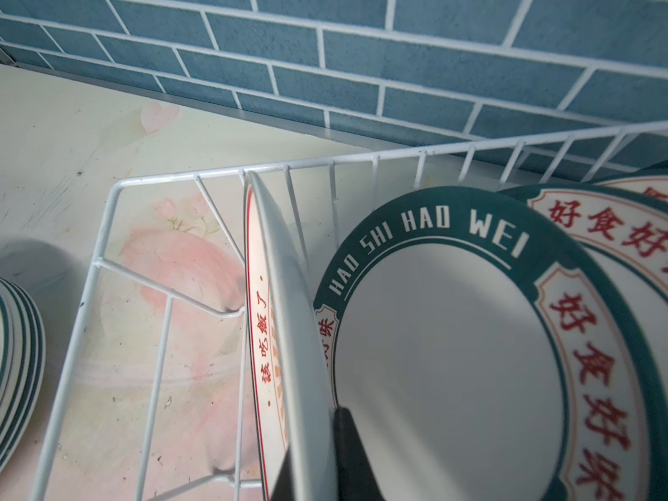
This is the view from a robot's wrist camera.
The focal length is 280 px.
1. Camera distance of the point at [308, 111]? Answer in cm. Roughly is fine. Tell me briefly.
The distance between the lens and the point at [308, 111] is 35 cm.
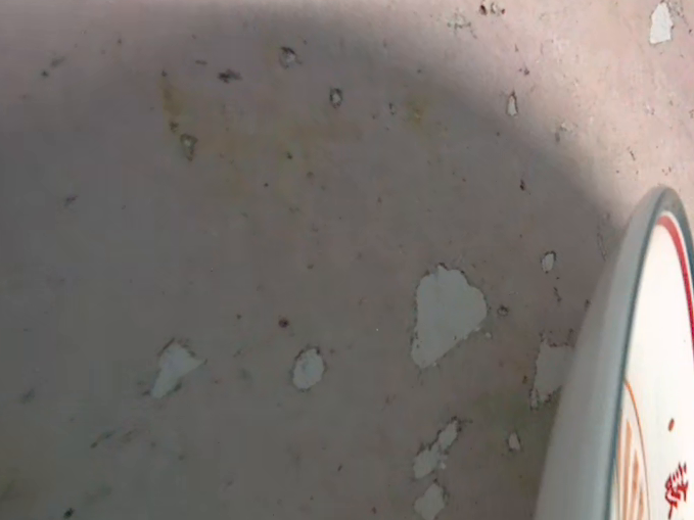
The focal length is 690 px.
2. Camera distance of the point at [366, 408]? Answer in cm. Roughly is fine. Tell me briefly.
The distance between the lens and the point at [366, 408] is 14 cm.
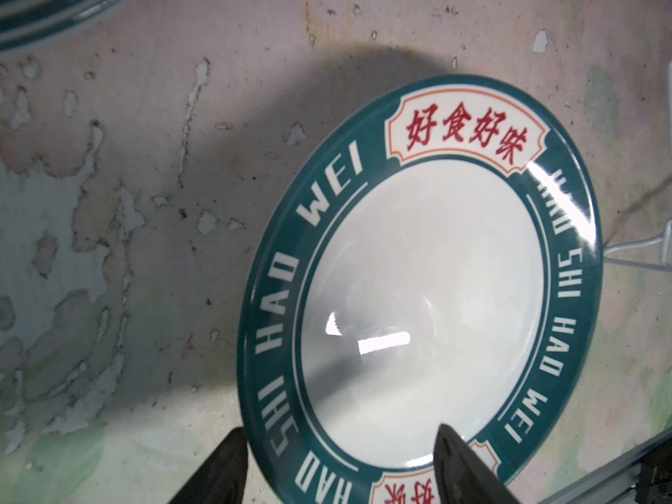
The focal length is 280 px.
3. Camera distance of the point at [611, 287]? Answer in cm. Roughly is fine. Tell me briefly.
The distance between the lens and the point at [611, 287] is 22 cm.
